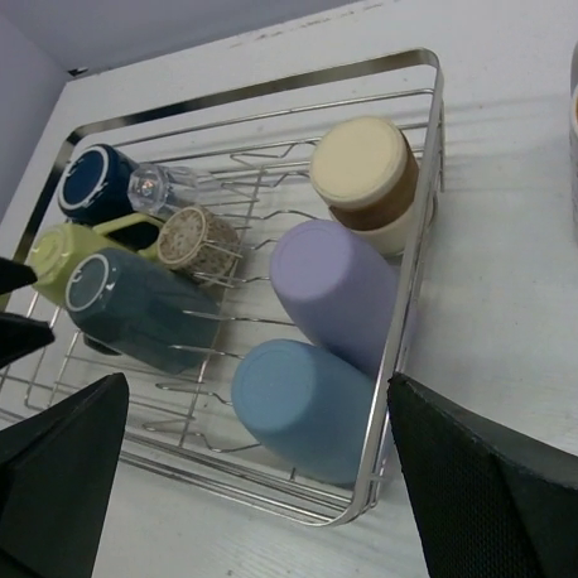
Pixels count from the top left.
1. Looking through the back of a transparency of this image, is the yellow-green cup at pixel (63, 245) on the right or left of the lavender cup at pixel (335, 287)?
right
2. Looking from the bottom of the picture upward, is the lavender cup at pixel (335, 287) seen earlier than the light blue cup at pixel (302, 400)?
no
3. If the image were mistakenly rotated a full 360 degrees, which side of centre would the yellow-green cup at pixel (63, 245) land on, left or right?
left
